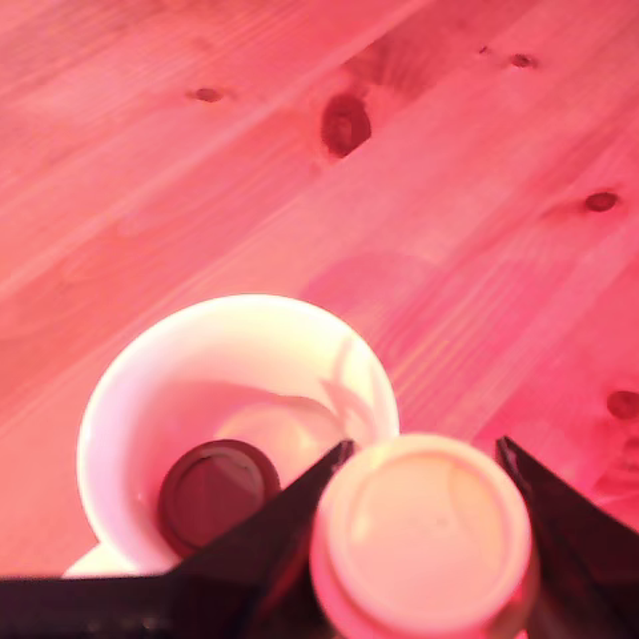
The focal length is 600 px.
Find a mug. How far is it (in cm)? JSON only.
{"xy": [129, 400], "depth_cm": 16.6}
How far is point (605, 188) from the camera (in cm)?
30.1
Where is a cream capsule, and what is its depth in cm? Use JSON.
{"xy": [424, 539], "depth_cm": 8.4}
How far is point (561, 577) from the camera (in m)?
0.085
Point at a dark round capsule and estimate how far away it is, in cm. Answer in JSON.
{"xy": [216, 491], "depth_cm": 18.1}
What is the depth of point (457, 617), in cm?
7.7
